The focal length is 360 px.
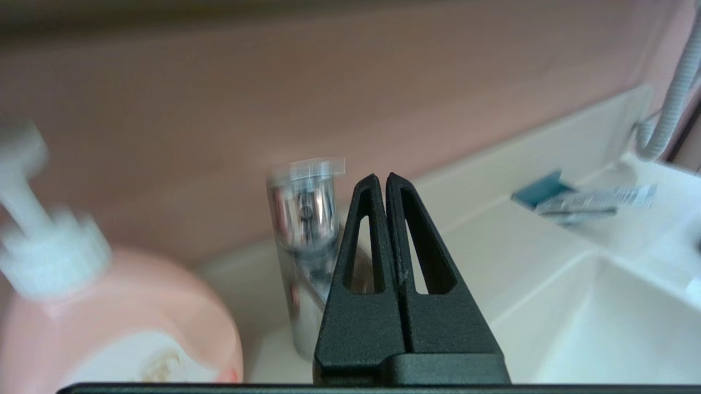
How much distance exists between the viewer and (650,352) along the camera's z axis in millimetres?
331

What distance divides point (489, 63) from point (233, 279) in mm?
331

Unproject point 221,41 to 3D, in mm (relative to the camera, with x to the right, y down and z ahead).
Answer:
(-81, -101, 222)

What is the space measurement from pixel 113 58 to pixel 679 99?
0.709 metres

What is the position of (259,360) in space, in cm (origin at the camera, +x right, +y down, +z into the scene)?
(-7.7, 13.4, 30.0)

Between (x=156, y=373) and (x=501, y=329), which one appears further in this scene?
(x=501, y=329)

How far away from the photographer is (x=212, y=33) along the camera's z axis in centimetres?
21.8

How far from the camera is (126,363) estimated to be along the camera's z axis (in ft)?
0.633

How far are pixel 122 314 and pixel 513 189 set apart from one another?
45.8 cm

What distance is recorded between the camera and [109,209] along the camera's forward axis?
22.8 centimetres

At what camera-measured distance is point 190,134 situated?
0.773 ft

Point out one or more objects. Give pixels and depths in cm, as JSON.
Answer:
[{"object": "pink pump bottle", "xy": [126, 317], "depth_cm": 18.8}, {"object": "faucet", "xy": [304, 219], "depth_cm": 20.9}]

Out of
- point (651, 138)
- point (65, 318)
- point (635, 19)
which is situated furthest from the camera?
point (651, 138)

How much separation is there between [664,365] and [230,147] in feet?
1.400

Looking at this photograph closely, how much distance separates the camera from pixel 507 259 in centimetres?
38.2

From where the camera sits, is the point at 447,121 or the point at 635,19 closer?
the point at 447,121

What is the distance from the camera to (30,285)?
6.34 inches

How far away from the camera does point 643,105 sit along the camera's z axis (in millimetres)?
614
